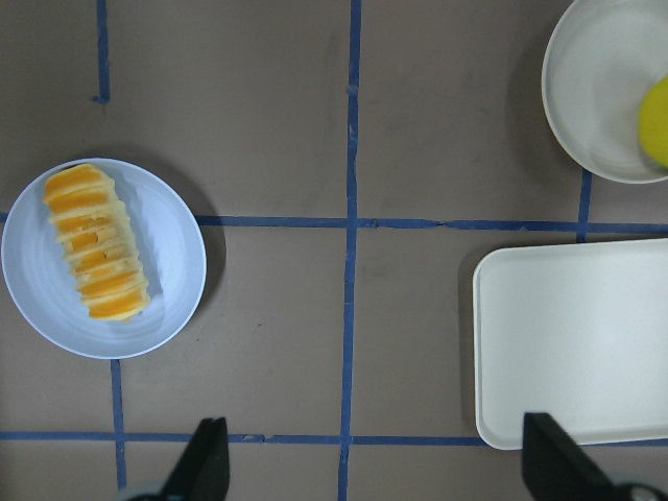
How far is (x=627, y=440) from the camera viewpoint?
0.532 meters

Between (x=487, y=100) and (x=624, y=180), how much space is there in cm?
15.2

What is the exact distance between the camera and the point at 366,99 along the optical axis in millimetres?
477

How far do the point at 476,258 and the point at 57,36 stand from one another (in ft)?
1.533

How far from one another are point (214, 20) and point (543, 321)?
448mm

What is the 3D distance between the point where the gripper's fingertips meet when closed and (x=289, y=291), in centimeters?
35.1

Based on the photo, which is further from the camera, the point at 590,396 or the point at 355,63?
the point at 590,396

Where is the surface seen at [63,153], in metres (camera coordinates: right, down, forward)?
(-0.272, -0.096, 0.483)

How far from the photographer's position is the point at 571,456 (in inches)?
4.64

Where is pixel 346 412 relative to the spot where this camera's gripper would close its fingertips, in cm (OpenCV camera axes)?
(-0.1, 11.8, 36.5)

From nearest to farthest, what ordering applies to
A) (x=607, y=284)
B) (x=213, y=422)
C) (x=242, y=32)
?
(x=213, y=422)
(x=242, y=32)
(x=607, y=284)

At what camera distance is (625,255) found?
49.9 cm

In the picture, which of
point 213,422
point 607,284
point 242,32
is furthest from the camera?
point 607,284

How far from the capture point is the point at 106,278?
454 millimetres

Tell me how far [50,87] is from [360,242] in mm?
341

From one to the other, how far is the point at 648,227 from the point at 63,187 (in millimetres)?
576

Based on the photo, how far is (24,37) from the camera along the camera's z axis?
1.528ft

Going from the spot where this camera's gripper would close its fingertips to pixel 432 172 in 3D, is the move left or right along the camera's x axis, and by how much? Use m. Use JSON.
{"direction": "right", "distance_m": 0.085}

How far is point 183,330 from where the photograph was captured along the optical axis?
51.2cm

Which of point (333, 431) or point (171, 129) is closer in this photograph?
point (171, 129)

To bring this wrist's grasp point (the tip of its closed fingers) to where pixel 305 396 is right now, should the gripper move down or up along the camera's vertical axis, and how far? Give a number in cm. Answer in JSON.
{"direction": "down", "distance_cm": 9.9}

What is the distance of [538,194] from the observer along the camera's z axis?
19.38 inches

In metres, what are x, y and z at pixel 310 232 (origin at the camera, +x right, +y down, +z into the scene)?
(-0.026, -0.019, 0.496)

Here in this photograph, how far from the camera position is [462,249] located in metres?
0.500

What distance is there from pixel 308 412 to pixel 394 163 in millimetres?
280

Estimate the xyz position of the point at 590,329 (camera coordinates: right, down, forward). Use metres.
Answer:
(0.268, 0.083, 0.511)
